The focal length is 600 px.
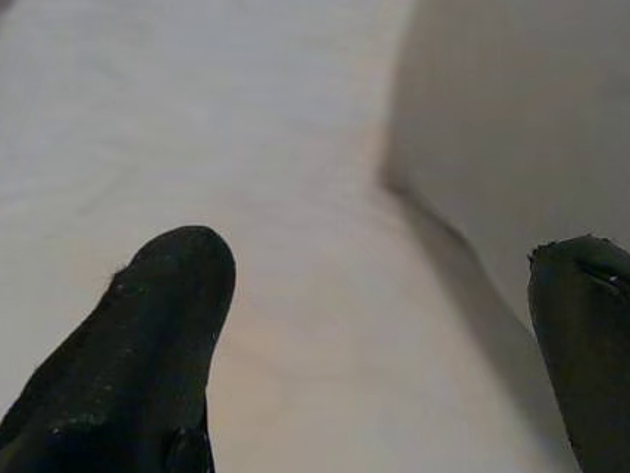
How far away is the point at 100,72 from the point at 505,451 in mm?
482

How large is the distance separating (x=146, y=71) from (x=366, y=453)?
414mm

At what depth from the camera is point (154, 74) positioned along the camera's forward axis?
551mm

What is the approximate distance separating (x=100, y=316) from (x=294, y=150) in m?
0.37

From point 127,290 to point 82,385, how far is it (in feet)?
0.06

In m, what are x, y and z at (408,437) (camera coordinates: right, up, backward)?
(0.043, -0.092, -0.282)

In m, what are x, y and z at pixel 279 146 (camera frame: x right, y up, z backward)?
(-0.026, 0.066, -0.449)

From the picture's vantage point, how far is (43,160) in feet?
1.59

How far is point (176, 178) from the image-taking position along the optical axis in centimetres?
44.0

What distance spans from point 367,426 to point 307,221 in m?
0.14

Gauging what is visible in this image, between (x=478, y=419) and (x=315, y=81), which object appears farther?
(x=315, y=81)

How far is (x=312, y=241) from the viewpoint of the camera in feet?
1.24

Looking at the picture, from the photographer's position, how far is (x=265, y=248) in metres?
0.38

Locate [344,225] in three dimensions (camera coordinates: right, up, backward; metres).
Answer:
(0.018, 0.006, -0.382)

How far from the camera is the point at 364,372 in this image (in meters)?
0.31

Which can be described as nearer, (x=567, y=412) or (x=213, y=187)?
(x=567, y=412)

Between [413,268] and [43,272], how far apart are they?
234 mm

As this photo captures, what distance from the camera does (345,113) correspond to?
1.524 ft

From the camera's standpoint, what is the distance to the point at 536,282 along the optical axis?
10.1cm

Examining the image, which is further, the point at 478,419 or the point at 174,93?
the point at 174,93

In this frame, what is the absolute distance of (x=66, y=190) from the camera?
45.3 centimetres

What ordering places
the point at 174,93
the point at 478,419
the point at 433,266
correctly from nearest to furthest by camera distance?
the point at 478,419 → the point at 433,266 → the point at 174,93

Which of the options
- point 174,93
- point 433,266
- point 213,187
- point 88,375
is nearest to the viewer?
point 88,375
